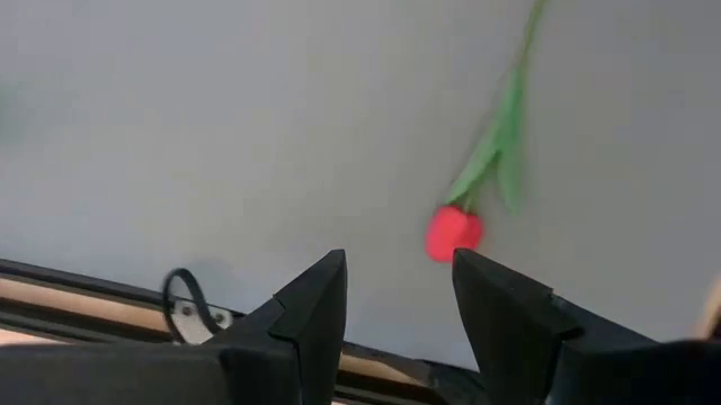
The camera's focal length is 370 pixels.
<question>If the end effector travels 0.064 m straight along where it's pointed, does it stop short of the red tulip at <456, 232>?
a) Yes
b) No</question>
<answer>a</answer>
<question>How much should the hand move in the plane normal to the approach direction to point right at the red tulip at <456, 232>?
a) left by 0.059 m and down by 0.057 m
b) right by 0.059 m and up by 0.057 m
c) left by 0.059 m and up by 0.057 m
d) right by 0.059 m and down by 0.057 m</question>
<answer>d</answer>
